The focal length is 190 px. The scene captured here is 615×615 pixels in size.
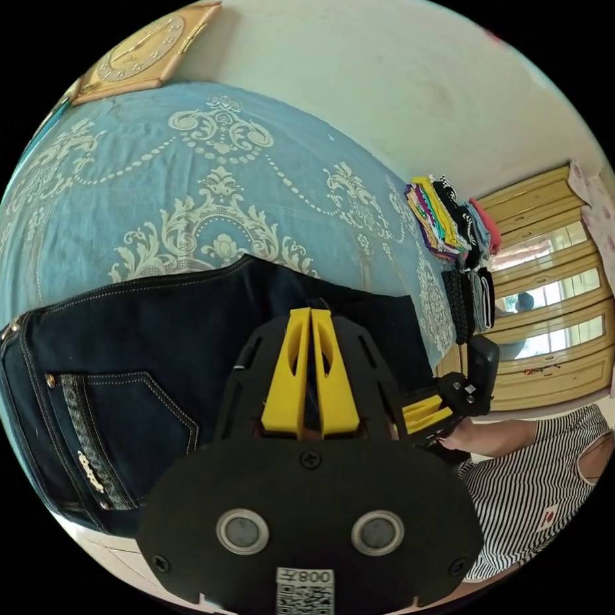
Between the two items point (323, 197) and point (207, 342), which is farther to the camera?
point (323, 197)

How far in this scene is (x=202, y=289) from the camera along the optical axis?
0.778 ft

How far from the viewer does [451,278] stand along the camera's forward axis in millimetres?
1108

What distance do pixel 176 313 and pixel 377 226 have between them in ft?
2.481

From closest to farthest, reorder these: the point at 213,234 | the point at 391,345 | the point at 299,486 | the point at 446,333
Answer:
the point at 299,486, the point at 213,234, the point at 391,345, the point at 446,333

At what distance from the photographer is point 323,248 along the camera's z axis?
0.468 m

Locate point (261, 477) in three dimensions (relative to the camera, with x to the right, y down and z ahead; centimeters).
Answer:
(-1.4, 4.9, 4.0)

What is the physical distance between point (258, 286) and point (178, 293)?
12.3 cm

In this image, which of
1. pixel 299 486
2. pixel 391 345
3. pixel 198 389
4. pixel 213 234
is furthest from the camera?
pixel 391 345

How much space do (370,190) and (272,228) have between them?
26.76 inches

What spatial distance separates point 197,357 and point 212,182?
354mm

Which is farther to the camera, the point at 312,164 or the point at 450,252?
the point at 450,252

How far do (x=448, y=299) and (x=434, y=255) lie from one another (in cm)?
33.9

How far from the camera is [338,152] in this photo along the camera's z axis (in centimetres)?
72.1

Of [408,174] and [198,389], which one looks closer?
[198,389]

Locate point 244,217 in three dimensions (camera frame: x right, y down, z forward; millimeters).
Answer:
(-129, -185, 352)

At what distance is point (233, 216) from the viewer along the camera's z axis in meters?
0.338

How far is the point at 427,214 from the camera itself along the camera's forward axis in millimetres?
1009

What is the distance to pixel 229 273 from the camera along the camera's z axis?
26.8cm

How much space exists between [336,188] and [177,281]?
0.614 m

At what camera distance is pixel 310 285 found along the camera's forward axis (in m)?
0.368

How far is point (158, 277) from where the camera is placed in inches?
8.02

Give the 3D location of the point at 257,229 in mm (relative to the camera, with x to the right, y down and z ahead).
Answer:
(-103, -161, 365)
